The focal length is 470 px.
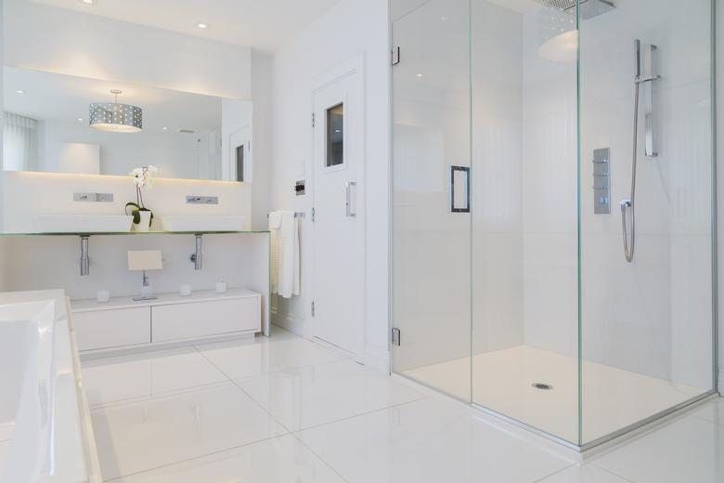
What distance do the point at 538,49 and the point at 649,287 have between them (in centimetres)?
153

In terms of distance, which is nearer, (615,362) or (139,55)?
(615,362)

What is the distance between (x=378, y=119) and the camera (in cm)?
306

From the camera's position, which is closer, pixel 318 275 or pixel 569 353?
pixel 569 353

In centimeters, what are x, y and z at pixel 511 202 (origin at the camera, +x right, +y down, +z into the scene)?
(96, -25, 303)

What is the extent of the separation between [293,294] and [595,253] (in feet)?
8.29

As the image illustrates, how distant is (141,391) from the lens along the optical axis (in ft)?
8.71

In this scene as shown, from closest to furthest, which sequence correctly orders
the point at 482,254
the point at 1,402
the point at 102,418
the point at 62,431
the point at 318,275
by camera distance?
the point at 62,431, the point at 1,402, the point at 102,418, the point at 482,254, the point at 318,275

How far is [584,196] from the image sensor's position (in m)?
2.15

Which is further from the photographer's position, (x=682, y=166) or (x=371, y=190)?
(x=371, y=190)

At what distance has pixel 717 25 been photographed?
8.37 ft

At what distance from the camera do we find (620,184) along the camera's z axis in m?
2.41

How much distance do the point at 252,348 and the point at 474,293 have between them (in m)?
1.80

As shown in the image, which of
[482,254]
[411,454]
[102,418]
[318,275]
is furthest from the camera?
[318,275]

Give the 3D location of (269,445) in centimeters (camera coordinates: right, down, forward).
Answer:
(-39, 86, 200)

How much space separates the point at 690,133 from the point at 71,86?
13.6ft

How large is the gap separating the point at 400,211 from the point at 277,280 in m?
1.67

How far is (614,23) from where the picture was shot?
2.40m

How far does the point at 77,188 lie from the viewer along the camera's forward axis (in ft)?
12.0

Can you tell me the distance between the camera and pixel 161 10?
354 cm

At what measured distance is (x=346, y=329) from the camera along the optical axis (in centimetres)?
336

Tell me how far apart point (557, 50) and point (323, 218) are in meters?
1.92

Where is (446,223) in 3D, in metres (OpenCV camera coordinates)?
(0.51, -0.11, 2.84)
